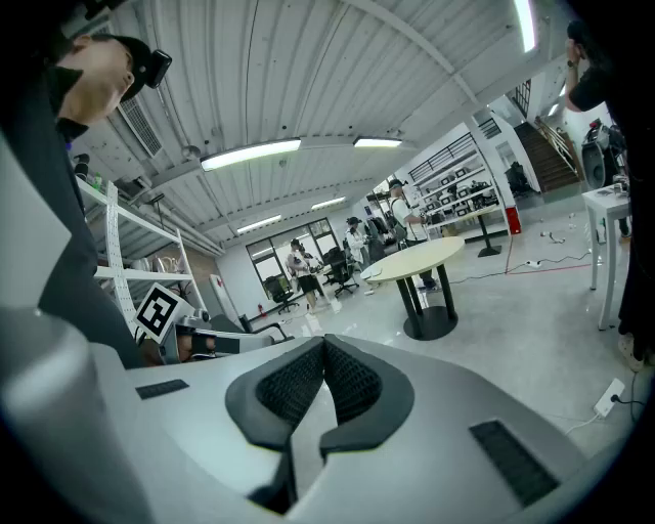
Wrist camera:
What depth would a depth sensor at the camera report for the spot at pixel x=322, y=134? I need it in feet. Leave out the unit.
7.1
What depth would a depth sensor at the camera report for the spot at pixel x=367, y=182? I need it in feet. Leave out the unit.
16.4
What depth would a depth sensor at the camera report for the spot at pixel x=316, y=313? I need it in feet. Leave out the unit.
10.7
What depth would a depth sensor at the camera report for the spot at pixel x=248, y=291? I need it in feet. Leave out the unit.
15.8
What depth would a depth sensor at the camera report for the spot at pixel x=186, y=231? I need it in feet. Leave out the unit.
7.8
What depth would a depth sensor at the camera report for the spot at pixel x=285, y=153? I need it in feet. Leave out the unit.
7.4
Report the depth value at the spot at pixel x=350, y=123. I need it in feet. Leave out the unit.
6.9
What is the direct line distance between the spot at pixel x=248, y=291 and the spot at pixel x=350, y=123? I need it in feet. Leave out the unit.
17.2
